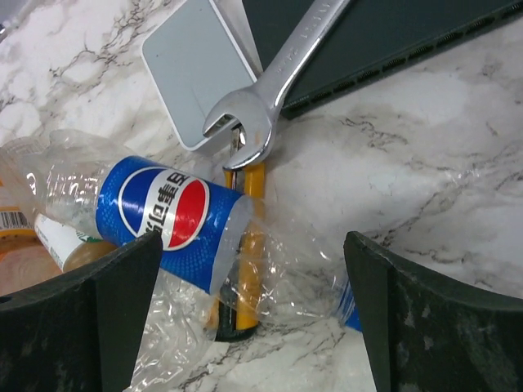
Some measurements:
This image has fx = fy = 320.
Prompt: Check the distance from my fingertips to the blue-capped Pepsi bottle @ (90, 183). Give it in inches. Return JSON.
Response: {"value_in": 4.2}

